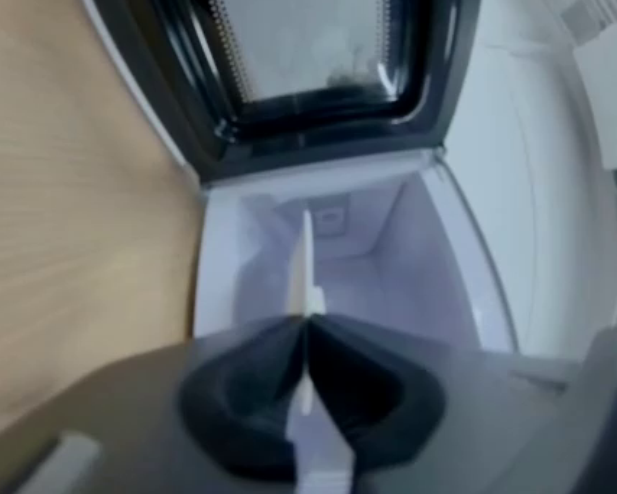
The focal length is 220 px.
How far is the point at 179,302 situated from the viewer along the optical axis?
6.33 inches

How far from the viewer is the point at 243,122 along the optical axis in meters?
0.15

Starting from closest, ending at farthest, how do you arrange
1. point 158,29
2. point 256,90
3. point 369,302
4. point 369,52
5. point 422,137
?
point 158,29
point 369,52
point 256,90
point 422,137
point 369,302

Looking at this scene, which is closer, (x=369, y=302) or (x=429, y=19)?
(x=429, y=19)

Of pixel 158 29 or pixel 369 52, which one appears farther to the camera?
pixel 369 52

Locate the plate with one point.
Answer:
[304,263]

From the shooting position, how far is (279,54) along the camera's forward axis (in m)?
0.11

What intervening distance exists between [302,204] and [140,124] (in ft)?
0.55

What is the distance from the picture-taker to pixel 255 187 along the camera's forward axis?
0.20 meters

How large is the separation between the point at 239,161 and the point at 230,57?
0.09m

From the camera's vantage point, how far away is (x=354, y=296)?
15.96 inches

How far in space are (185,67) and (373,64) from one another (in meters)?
0.13

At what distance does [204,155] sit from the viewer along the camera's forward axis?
165mm

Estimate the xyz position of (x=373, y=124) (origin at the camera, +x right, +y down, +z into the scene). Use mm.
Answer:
(54, -98, 156)

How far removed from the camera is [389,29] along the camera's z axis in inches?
3.69

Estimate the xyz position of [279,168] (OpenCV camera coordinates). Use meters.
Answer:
(-0.027, -0.072, 0.189)

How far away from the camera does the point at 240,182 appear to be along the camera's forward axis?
20.0 centimetres

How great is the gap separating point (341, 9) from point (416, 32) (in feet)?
0.17
